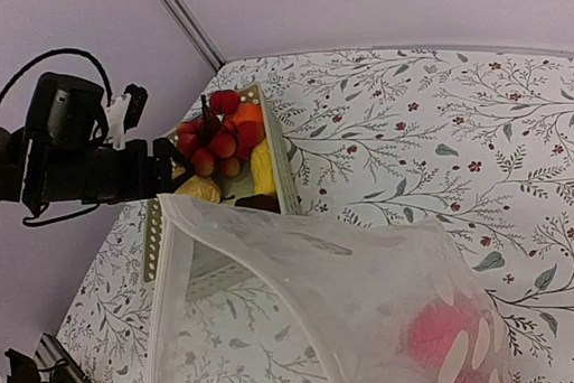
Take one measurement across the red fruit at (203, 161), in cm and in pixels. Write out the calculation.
Real size: about 4.1 cm
Edges: (199, 148), (208, 175)
Size in pixels = sqrt((208 - 199)^2 + (175 - 148)^2) = 28 px
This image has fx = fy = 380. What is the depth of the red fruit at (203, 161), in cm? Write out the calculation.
Distance from the camera = focal length * real size / size in pixels = 380 * 4.1 / 28 = 55.6 cm
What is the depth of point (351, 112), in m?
0.565
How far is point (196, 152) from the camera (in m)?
0.519
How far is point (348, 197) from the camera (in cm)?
48.1
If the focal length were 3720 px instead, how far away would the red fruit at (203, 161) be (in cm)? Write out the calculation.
Distance from the camera = focal length * real size / size in pixels = 3720 * 4.1 / 28 = 544.7 cm
